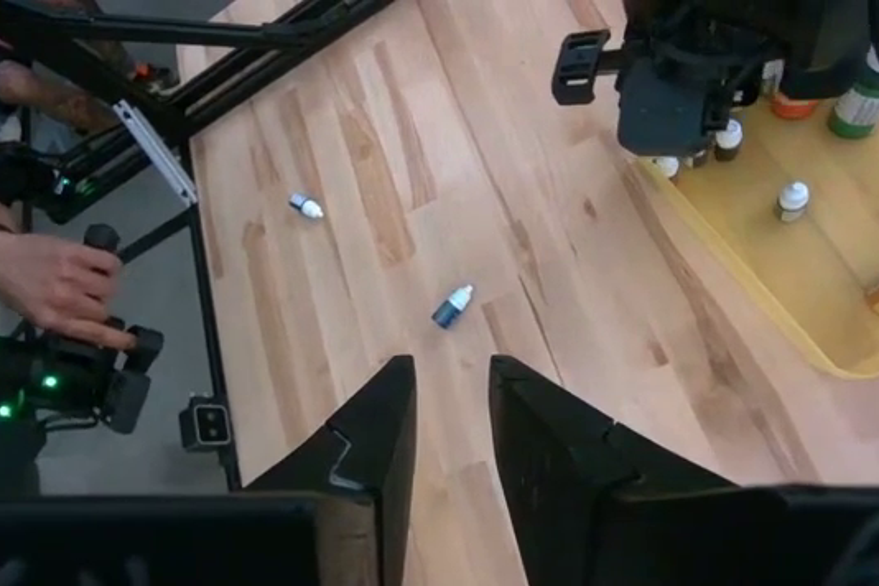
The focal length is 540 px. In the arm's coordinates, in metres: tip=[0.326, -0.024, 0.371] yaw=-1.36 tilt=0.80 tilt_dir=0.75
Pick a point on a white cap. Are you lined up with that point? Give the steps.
White cap: pixel (795, 191)
Going straight down, the gripper lands at: (644, 439)
Error right in the picture ≈ 0.128 m
Error up in the picture ≈ 0.172 m
Picture right, in the arm's axes = (cos(yaw), sin(yaw)) = (cos(-1.36), sin(-1.36)) = (0.209, -0.978)
Picture up, in the arm's axes = (-sin(yaw), cos(yaw)) = (0.978, 0.209)
Move = error right · picture right + error up · picture up = 0.128 · (0.209, -0.978) + 0.172 · (0.978, 0.209) = (0.195, -0.089) m
New position = tip + move = (0.326, -0.024) + (0.195, -0.089) = (0.521, -0.113) m
Distance to move = √(0.195² + (-0.089)²) = 0.214 m
Lined up (within 0.02 m)? 0.214 ≥ 0.02, so no
